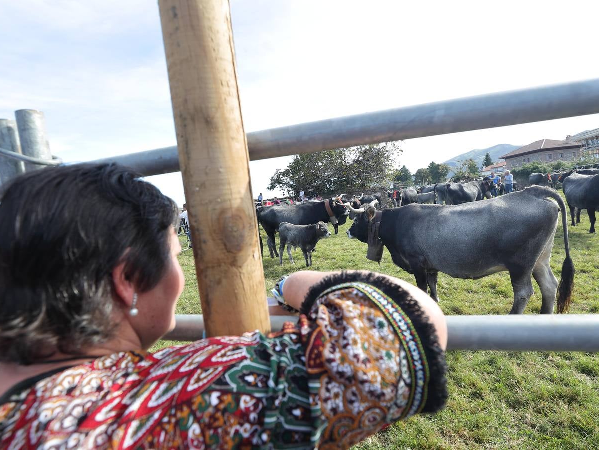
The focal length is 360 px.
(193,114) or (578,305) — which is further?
(578,305)

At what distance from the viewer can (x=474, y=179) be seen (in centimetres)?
3623

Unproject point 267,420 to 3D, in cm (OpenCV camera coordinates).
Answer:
(-6, 37, 68)

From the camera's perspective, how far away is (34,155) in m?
1.26

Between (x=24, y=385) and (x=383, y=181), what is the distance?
33.8m

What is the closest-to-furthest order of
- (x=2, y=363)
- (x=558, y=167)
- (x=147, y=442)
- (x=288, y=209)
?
1. (x=147, y=442)
2. (x=2, y=363)
3. (x=288, y=209)
4. (x=558, y=167)

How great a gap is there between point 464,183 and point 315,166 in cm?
1820

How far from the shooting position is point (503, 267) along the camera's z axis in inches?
191

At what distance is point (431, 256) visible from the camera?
17.8 feet

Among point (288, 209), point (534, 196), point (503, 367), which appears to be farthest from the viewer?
point (288, 209)

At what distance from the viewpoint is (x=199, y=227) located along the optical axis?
0.98m

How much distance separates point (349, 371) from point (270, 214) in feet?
39.7

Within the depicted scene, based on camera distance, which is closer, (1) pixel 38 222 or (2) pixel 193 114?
(1) pixel 38 222

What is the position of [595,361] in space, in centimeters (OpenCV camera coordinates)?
(316, 146, 388)

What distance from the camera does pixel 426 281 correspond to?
5.78 metres

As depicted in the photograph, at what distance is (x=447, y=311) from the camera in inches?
224

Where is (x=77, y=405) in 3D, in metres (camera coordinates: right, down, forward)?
(-0.42, 0.34, 0.67)

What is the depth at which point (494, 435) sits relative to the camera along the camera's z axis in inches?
115

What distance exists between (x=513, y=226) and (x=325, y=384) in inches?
186

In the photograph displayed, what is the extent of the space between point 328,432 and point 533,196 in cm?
501

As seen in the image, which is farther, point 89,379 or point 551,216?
point 551,216

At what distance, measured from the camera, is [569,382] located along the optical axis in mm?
3533

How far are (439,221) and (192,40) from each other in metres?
5.07
